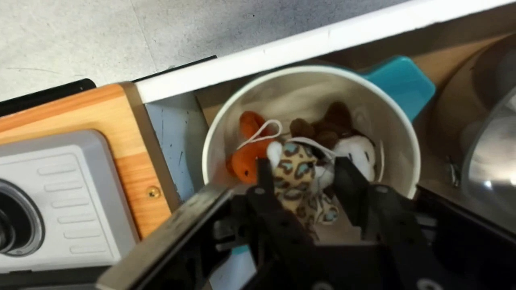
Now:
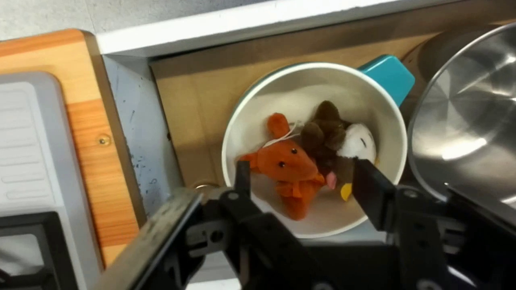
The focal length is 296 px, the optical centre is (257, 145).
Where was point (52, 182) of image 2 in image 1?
[107, 238]
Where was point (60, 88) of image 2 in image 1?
[107, 143]
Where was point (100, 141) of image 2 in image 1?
[150, 193]
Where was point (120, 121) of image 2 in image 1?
[168, 168]
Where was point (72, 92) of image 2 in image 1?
[119, 146]
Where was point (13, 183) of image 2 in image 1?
[74, 239]
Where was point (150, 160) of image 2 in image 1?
hidden
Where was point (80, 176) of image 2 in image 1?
[133, 227]
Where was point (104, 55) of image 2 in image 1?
[146, 104]
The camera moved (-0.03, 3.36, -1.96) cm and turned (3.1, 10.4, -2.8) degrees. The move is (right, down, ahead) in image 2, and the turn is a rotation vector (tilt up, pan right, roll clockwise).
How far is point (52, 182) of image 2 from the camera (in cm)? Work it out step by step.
In image 1: (107, 238)
Lens distortion: small
Corrected for the turn = (107, 238) rotated by (-3.1, -10.4, 2.8) degrees = (22, 259)
Disparity in y = 259 − 182 = 77 px
Pixels from centre = 259 − 145 = 114 px
Depth = (focal length × move down − pixels from centre × move ahead) / disparity = (296 × 3.36 − 114 × (-1.96)) / 77 = (994.56 − (-223.44)) / 77 = 1218 / 77 = 15.8 cm
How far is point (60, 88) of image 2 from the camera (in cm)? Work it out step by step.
In image 1: (107, 143)
Lens distortion: small
Corrected for the turn = (107, 143) rotated by (-3.1, -10.4, 2.8) degrees = (32, 150)
Disparity in y = 150 − 88 = 62 px
Pixels from centre = 150 − 145 = 5 px
Depth = (focal length × move down − pixels from centre × move ahead) / disparity = (296 × 3.36 − 5 × (-1.96)) / 62 = (994.56 − (-9.8)) / 62 = 1004.36 / 62 = 16.2 cm
